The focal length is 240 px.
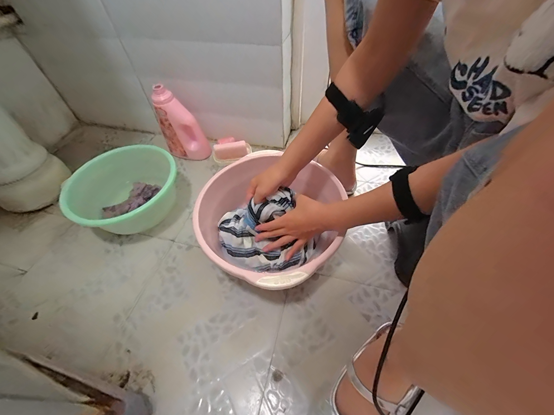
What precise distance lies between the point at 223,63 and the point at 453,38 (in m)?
0.650

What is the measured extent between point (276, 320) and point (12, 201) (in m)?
0.774

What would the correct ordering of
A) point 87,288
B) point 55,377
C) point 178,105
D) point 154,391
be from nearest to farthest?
1. point 55,377
2. point 154,391
3. point 87,288
4. point 178,105

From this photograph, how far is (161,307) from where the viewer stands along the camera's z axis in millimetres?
495

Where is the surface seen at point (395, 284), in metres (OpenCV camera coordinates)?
(0.249, 0.162, 0.499)

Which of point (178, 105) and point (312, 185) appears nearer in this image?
point (312, 185)

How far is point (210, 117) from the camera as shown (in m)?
0.777

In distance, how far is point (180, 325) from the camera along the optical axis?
46.4 cm

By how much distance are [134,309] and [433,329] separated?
1.728 ft

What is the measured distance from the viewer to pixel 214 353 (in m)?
0.430

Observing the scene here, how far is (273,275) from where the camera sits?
383 mm

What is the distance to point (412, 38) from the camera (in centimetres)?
30.9

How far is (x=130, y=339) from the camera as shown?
45.7 cm

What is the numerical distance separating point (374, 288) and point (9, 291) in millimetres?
809

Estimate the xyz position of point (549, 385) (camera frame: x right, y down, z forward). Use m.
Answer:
(0.124, 0.081, 0.108)

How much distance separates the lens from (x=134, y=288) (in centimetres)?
52.7

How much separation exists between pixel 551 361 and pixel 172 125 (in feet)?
2.622

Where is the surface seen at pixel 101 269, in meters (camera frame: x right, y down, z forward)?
(-0.415, 0.147, 0.562)

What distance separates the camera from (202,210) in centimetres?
50.5

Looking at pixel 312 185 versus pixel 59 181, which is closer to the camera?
pixel 312 185

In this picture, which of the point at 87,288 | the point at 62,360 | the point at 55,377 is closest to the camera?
the point at 55,377

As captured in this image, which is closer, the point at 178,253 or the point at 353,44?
the point at 353,44

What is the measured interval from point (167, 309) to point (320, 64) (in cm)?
75.7
